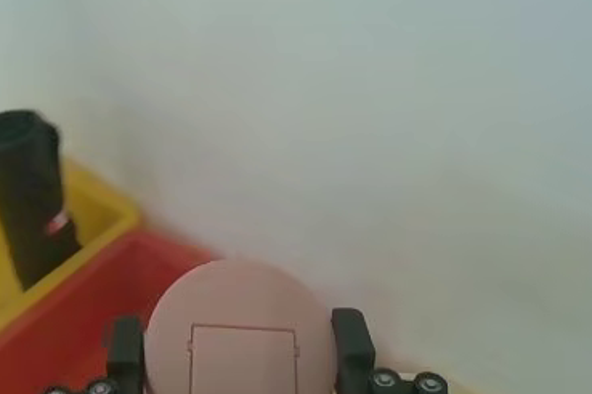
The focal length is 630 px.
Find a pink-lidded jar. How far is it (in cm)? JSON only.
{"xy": [236, 373], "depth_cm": 15.8}
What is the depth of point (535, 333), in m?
0.298
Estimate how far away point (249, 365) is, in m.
0.158
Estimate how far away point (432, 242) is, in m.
0.313
